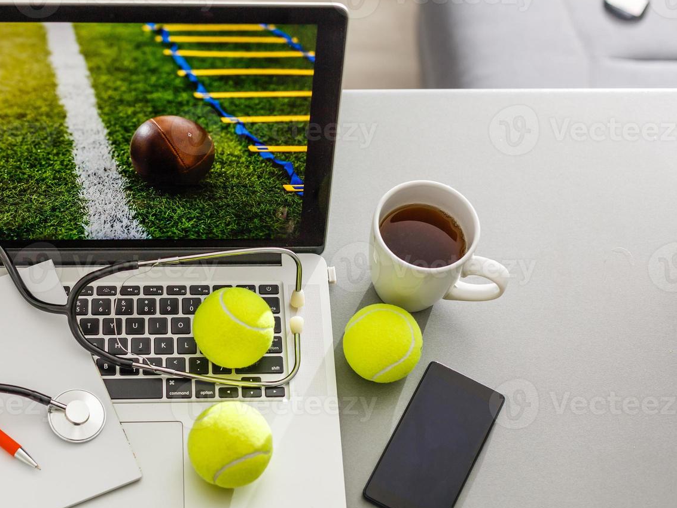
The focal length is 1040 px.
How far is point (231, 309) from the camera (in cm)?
78.3
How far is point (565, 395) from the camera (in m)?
0.85
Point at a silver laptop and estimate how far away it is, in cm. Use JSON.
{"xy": [133, 198], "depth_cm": 86.7}
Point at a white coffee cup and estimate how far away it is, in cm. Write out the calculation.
Location: (435, 279)
Opposite edges: (381, 198), (473, 300)
Span in pixels = √((473 - 381)² + (300 - 198)²) = 137 px
Real span ≈ 10.8 cm
Depth = focal length · real span / span in pixels = 1040 · 10.8 / 137 = 82.0 cm
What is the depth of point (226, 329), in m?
0.78
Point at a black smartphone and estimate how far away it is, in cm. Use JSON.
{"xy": [435, 447], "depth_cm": 80.8}
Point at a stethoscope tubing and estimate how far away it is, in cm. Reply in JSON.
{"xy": [53, 309], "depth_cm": 81.8}
